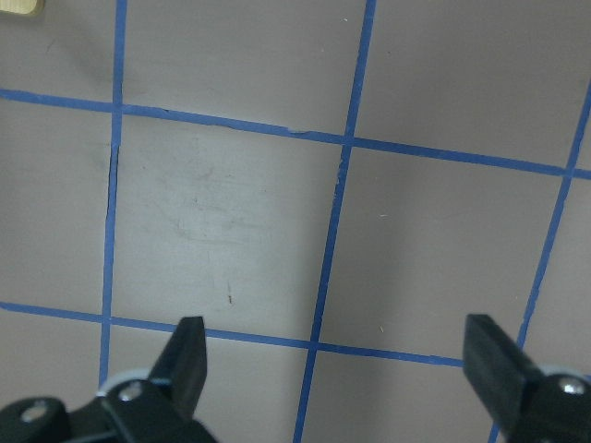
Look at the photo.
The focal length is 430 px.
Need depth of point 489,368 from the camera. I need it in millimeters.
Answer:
123mm
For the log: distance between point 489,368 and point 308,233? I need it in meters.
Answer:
0.351m
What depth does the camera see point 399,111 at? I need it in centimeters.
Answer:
44.1cm
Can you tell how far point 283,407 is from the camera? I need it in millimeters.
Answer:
519mm
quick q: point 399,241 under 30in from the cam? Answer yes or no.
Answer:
yes
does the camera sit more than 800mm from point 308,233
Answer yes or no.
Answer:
no
